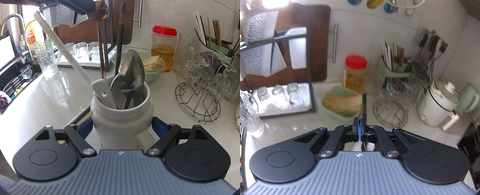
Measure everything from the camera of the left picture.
[request] Between the white ceramic mug at <121, 117> and the grey-white ladle handle at <103, 92>, how far is it? Write numbers in words.
[reply] twenty-seven millimetres
[request] Depth to the large metal spoon at <131, 73>, please. Write numbers in words.
[reply] one hundred four millimetres
[request] hey which is further back, the grey-white ladle handle at <103, 92> or the point at <197, 54>
[reply] the point at <197, 54>
[request] Depth estimate for the white ceramic mug at <121, 117>, please. Write numbers in words.
[reply] ninety-six millimetres
[request] Find the distance between the point at <136, 48> and the camera. Write numbers in words.
[reply] four hundred seventy-eight millimetres
[request] Based on this photo, what's the distance between the point at <98, 44> and the large metal spoon at <131, 73>? Write numbers in words.
[reply] three hundred fifty millimetres
